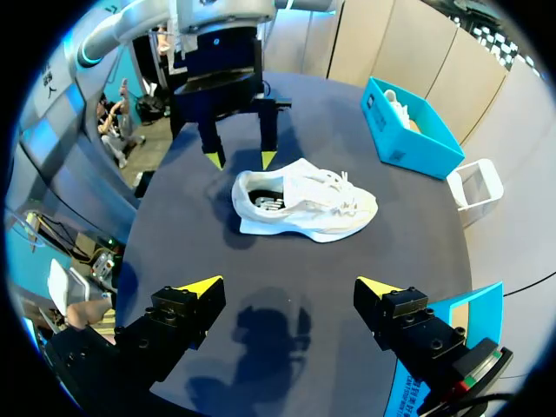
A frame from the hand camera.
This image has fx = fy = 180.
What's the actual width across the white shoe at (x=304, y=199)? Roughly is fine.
12 cm or so.

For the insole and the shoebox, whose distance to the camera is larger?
The farther one is the shoebox.

